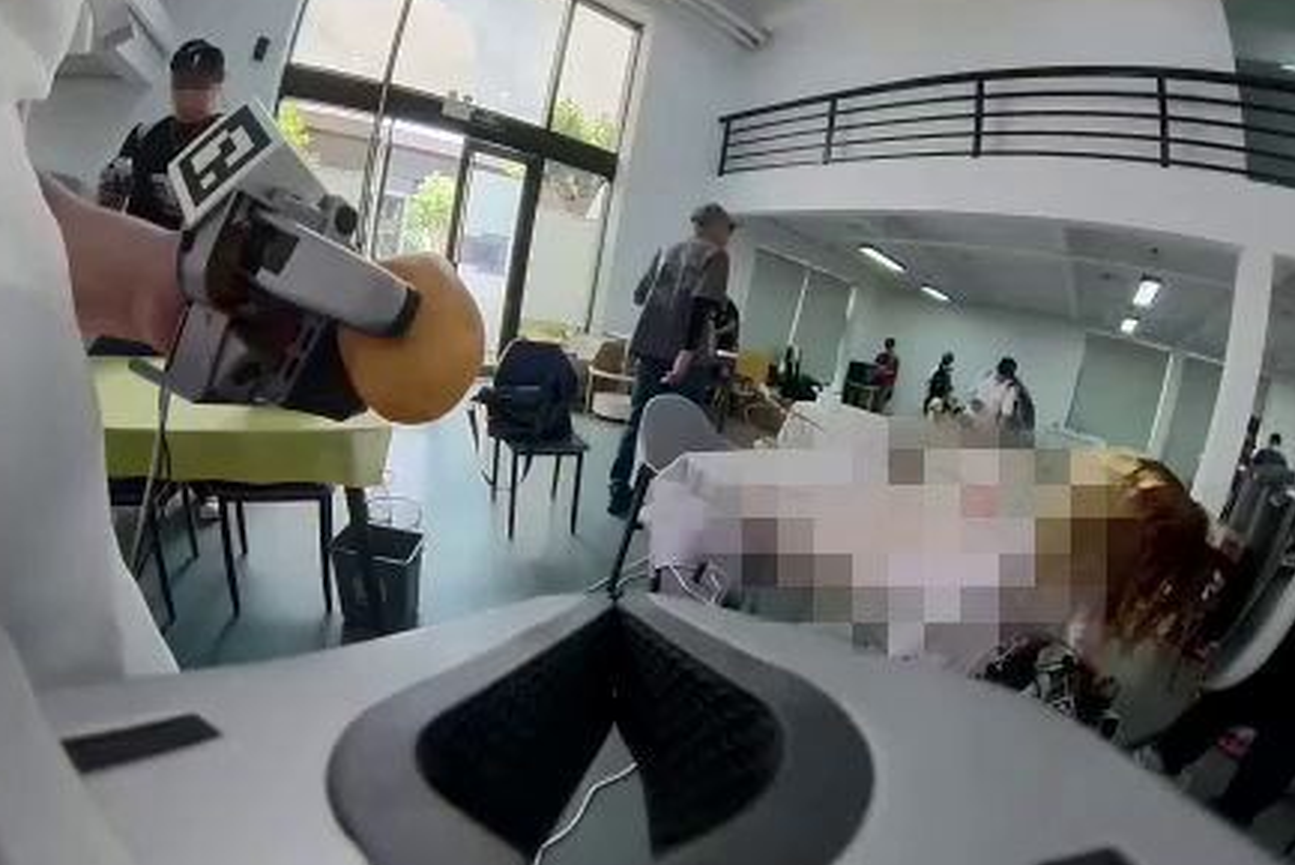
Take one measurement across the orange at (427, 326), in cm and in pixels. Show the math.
True span: about 7.2 cm
Edge pixels: (376, 412), (458, 276)
Span in pixels = sqrt((458 - 376)^2 + (412 - 276)^2) = 159 px
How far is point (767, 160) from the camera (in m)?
4.994
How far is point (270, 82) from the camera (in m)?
2.801
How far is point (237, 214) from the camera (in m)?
0.172
